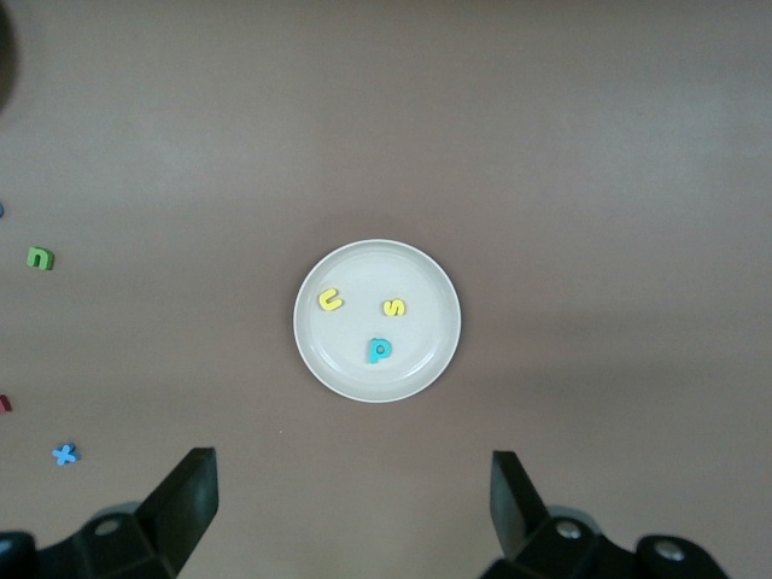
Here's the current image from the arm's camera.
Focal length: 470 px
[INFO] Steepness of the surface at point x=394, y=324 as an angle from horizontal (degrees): 1
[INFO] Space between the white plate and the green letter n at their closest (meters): 0.298
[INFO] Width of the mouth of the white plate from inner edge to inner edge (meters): 0.186
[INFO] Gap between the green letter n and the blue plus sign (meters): 0.227
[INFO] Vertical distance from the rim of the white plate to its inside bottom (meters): 0.014
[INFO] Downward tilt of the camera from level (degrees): 82
